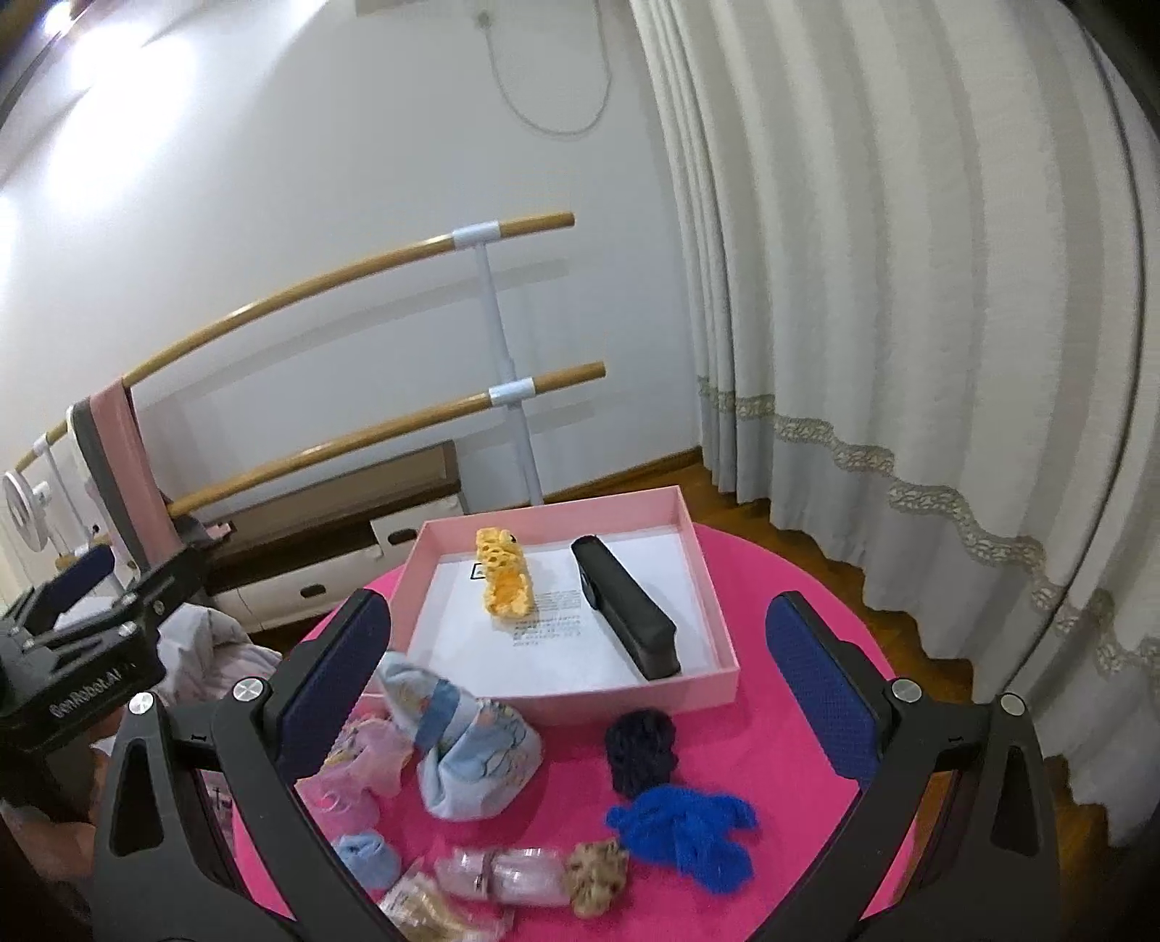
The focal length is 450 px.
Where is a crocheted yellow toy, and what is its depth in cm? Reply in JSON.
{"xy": [504, 580], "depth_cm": 40.4}
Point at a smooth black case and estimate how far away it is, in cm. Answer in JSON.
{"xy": [623, 609], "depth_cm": 31.6}
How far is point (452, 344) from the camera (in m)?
1.429
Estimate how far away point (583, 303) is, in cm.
150.9
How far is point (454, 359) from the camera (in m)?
1.450
